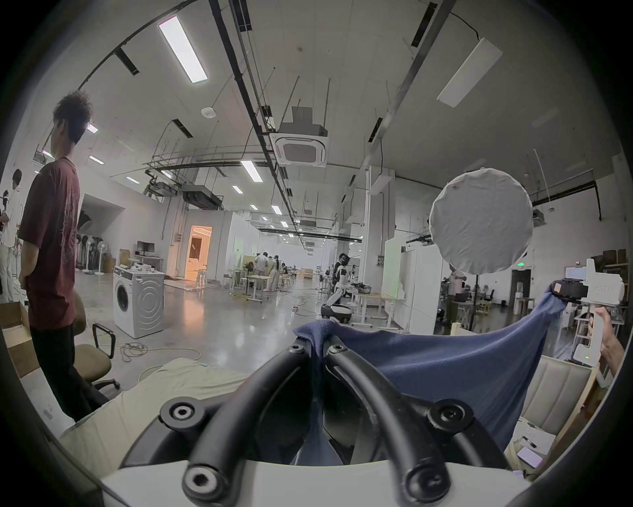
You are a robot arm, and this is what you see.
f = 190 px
Tell me if the surface at <292, 133> is farther away than the surface at <330, 235>. Return JSON.
Answer:
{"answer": false}
Find the depth of the surface at <326, 139>. In feet, please. Return JSON.
Answer:
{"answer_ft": 9.0}
Distance from camera to the surface at <272, 228> minus distance to the surface at <238, 336>: what is it, in feet? Return JSON.
Answer:
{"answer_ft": 17.2}
How far does the camera sit from the surface at <332, 181>, in feet? Return JSON.
Answer:
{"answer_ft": 25.2}
